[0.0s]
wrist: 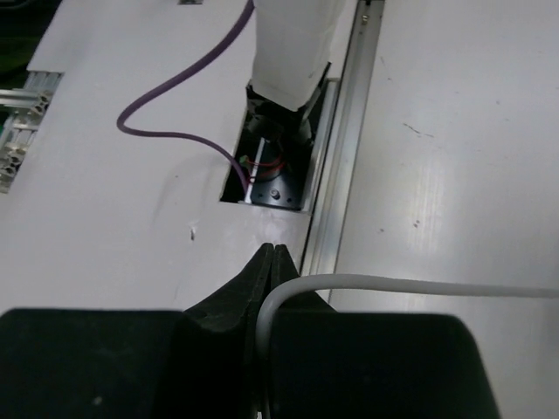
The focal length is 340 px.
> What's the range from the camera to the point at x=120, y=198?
20.0 inches, roughly.
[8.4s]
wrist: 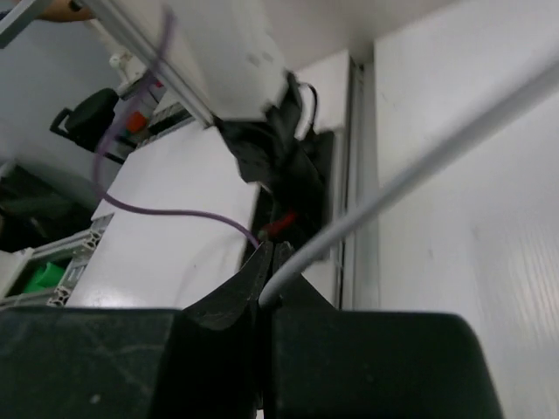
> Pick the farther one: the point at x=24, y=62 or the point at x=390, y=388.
The point at x=24, y=62 is further away.
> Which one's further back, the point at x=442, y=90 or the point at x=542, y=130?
The point at x=442, y=90 is the farther one.
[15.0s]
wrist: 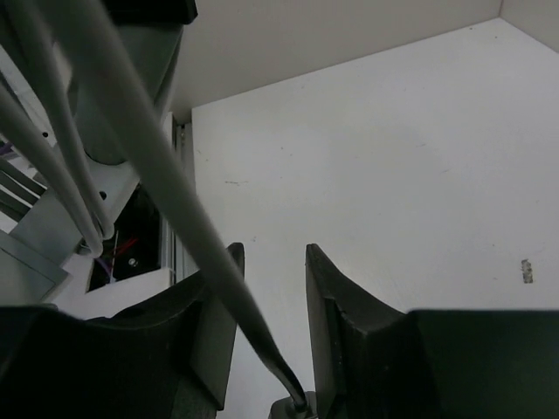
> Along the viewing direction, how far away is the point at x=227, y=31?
Close to 25.3 inches.
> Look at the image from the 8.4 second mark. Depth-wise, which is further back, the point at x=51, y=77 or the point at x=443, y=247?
The farther one is the point at x=51, y=77.
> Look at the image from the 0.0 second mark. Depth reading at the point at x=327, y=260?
Roughly 16.2 inches from the viewpoint.
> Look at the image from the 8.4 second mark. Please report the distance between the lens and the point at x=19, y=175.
Roughly 98.3 inches.
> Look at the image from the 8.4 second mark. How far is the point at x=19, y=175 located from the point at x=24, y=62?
31.5 inches or so.
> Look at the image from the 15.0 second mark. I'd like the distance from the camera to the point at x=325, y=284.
3.8 inches.
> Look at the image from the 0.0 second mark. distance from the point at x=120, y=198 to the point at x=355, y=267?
About 14.0 inches.
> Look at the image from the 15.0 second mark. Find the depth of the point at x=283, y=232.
Approximately 19.2 inches.
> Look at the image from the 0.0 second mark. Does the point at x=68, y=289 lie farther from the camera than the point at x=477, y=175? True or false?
True.
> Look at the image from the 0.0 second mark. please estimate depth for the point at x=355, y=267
I'd say 15.8 inches.
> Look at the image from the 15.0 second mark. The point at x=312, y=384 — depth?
It's 14.0 inches away.
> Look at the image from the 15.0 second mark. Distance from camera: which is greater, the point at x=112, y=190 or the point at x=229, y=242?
It would be the point at x=229, y=242.
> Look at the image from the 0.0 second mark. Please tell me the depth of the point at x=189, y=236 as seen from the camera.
Approximately 18.1 inches.
